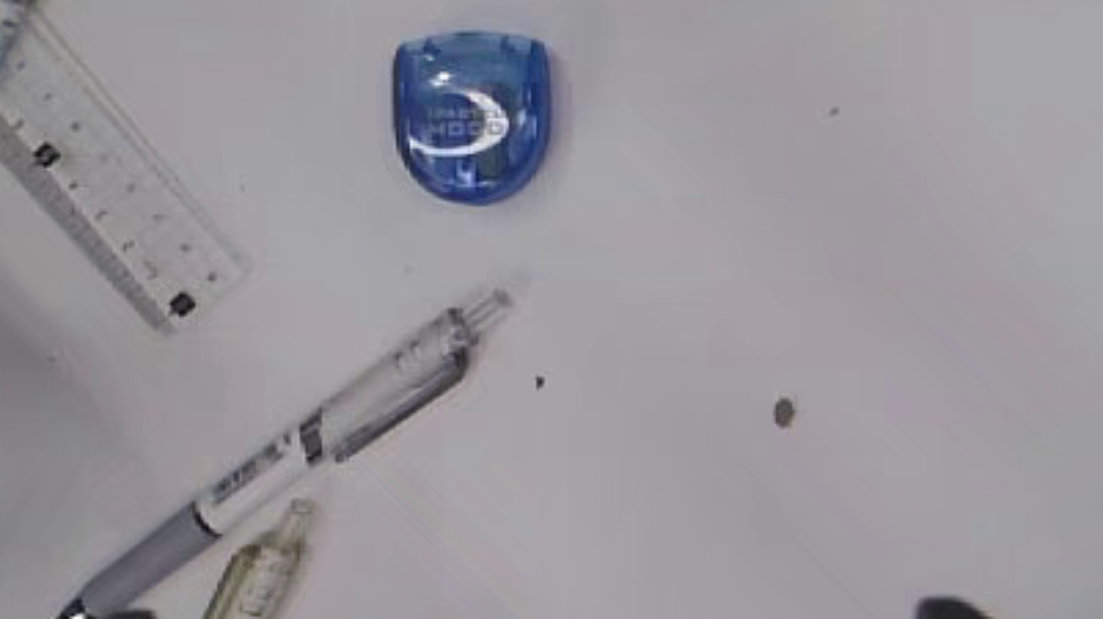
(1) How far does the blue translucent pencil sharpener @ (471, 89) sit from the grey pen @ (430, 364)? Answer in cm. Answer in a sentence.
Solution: The segment joining the grey pen @ (430, 364) and the blue translucent pencil sharpener @ (471, 89) has a length of 6.7 cm.
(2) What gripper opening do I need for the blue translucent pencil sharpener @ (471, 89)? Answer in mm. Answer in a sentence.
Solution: The breadth of the blue translucent pencil sharpener @ (471, 89) is about 36 mm.
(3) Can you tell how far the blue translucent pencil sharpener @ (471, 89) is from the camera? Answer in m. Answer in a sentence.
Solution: The z-distance from the camera to the blue translucent pencil sharpener @ (471, 89) is 0.315 m.
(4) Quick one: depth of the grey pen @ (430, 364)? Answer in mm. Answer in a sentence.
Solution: From where the picture was taken, the grey pen @ (430, 364) is about 332 mm away.
